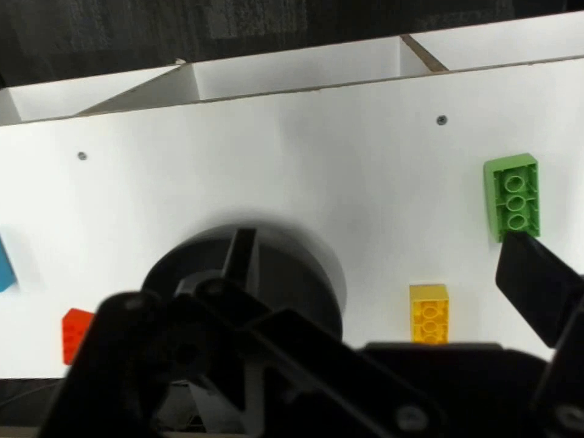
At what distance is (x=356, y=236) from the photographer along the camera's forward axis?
387mm

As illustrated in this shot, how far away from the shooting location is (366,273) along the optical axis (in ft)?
1.314

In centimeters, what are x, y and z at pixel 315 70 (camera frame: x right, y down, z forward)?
(3.6, -22.5, 68.0)

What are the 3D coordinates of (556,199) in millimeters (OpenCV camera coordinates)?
(207, -15, 348)

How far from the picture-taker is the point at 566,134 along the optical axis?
1.075 ft

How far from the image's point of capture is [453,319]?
40.6 centimetres

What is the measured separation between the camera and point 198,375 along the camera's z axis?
0.117 metres

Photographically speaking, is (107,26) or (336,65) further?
(107,26)

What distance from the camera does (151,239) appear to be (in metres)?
0.419

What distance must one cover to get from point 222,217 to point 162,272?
0.070 m

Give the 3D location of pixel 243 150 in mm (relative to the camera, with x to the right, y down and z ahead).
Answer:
(-40, -57, 370)

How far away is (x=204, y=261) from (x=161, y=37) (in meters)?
1.057

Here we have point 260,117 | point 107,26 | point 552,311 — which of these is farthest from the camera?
point 107,26

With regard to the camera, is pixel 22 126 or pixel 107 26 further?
pixel 107 26

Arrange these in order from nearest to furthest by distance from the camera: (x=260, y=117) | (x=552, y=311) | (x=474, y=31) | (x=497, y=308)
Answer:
1. (x=552, y=311)
2. (x=260, y=117)
3. (x=497, y=308)
4. (x=474, y=31)

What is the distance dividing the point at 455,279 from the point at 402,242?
59 millimetres

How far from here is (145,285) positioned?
370mm

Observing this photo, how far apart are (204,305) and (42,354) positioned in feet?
1.607

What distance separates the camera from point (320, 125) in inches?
13.86

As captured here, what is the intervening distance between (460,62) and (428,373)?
2.126 ft

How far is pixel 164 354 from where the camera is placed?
4.29 inches

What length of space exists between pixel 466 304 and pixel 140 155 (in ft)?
1.037

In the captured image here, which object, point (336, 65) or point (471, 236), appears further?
point (336, 65)
